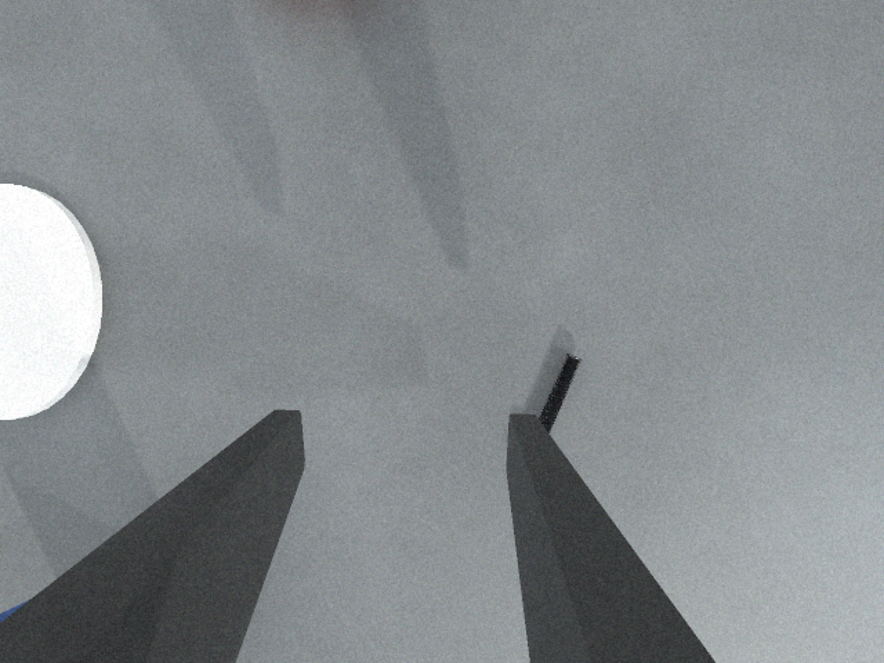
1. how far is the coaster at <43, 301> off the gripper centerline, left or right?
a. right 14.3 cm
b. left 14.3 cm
b. left 14.3 cm
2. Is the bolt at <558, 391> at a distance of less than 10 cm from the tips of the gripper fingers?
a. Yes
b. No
a. Yes
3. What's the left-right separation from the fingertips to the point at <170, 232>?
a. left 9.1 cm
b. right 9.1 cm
a. left 9.1 cm
